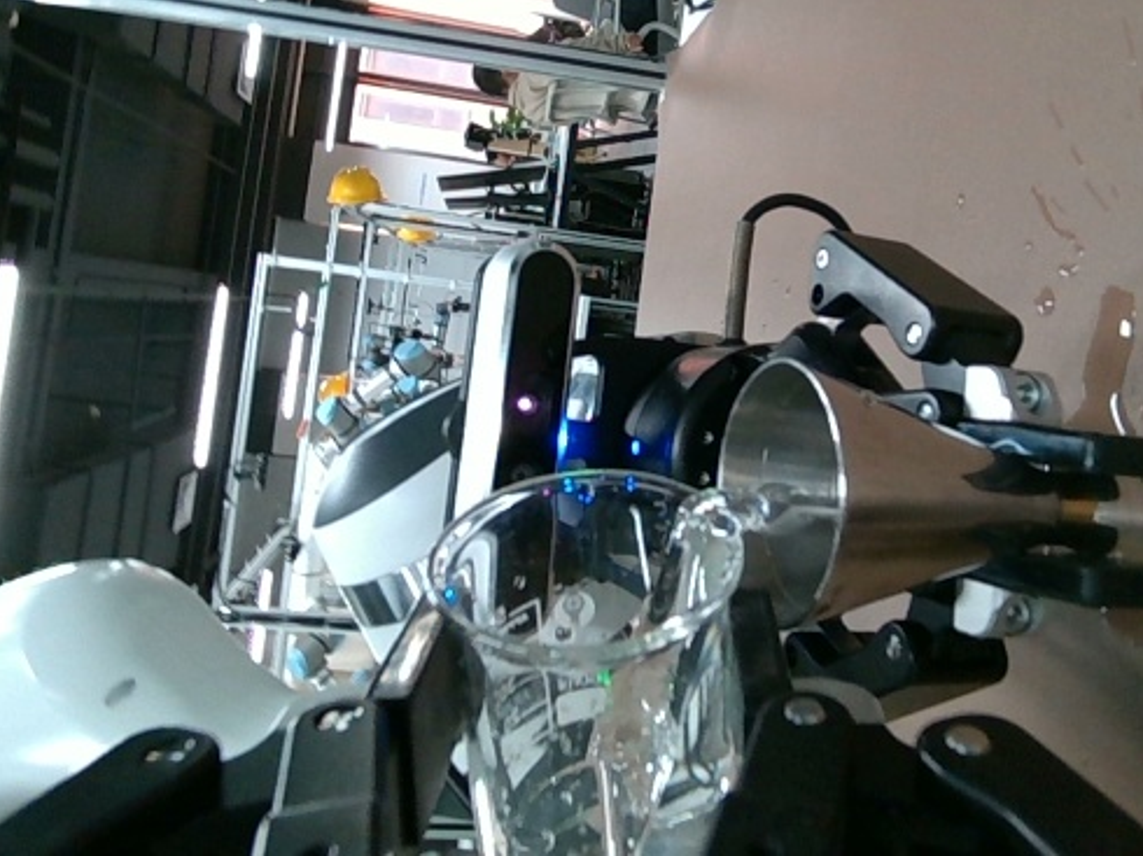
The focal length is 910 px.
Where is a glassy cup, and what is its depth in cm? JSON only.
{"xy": [586, 586], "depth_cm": 16.6}
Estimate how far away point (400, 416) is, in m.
0.382
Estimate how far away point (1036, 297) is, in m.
0.392
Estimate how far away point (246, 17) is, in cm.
128.4
